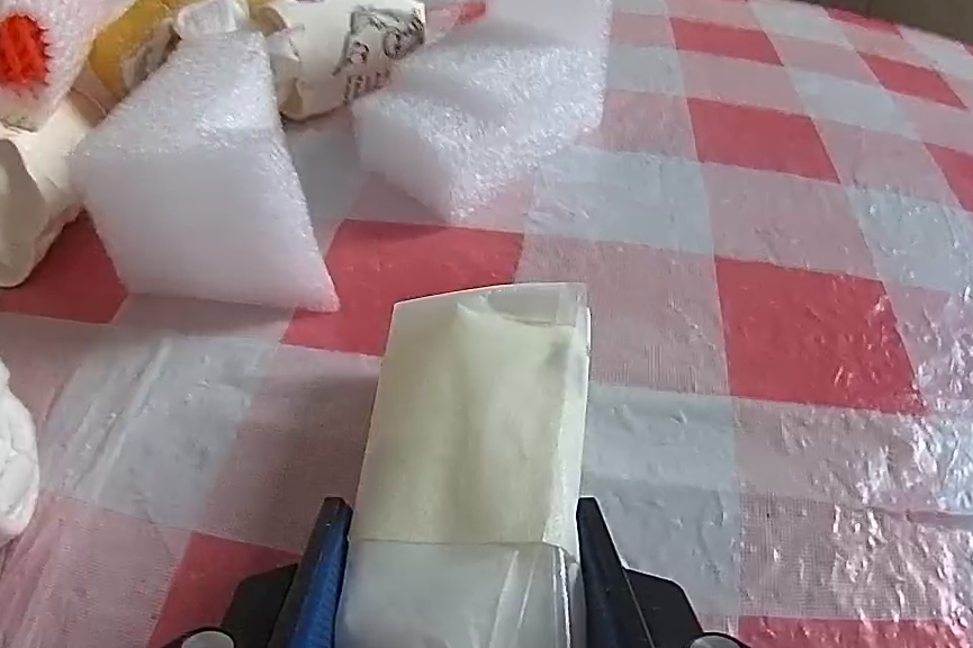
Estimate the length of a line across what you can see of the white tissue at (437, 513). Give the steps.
True size ~ 3.4 cm
Edge pixels: (355, 511), (574, 517)
Size in pixels = sqrt((574 - 355)**2 + (517 - 511)**2) = 219 px
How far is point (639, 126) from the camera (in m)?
0.253
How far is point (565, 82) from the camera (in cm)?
21.9
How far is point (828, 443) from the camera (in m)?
0.148
